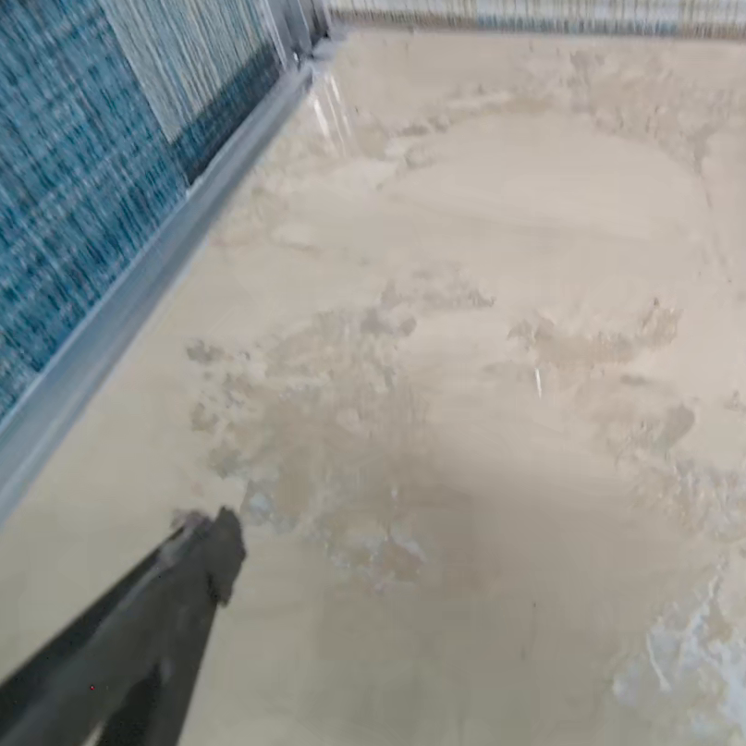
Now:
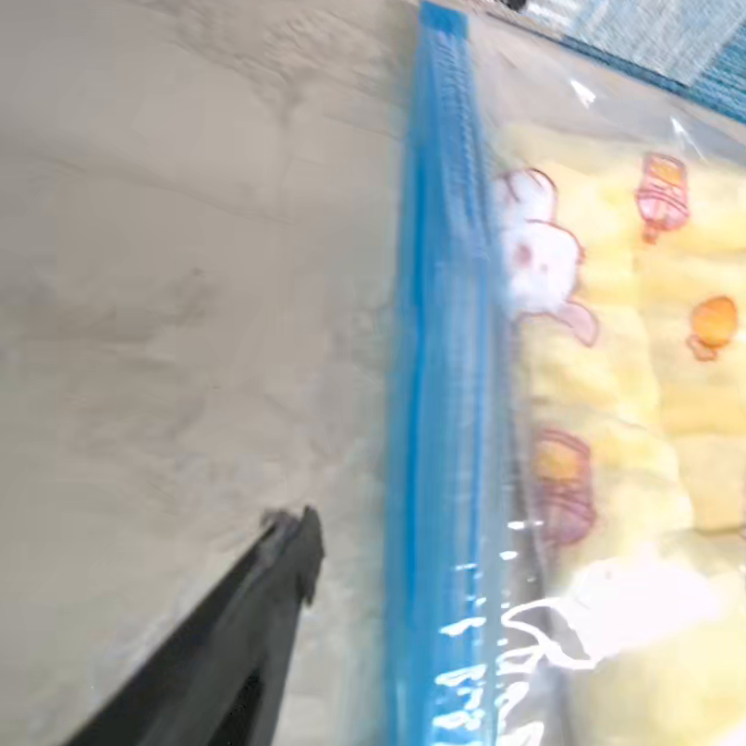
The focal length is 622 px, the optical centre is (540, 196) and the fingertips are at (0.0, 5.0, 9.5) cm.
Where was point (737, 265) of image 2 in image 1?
out of view
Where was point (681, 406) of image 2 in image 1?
out of view
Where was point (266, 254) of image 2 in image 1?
[712, 282]
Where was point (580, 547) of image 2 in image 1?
out of view
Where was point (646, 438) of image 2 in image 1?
out of view
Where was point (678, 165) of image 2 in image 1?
out of view
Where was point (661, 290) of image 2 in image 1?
out of view
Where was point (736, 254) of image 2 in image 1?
out of view
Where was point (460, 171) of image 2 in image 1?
out of view
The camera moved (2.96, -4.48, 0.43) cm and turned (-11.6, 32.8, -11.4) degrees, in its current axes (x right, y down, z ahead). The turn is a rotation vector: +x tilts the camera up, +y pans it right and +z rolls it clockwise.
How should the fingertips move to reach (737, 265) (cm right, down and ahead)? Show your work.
Match in image 1: out of view, so can't triangulate
Estimated depth ≈ 31.4 cm
Right of the camera ≈ 10.0 cm
Down from the camera ≈ 3.3 cm
From the fingertips = (right, down, depth) - fingertips = (10.0, 3.3, 31.4) - (0.0, 5.0, 9.5) = (10.0, -1.7, 21.9) cm
Is that point where the fingertips would close? no
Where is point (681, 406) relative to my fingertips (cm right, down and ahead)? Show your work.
Match in image 1: out of view, so can't triangulate
Estimated depth ≈ 27.7 cm
Right of the camera ≈ 6.3 cm
Down from the camera ≈ 8.8 cm
From the fingertips = (right, down, depth) - fingertips = (6.3, 8.8, 27.7) - (0.0, 5.0, 9.5) = (6.3, 3.8, 18.2) cm
Is that point where the fingertips would close? no
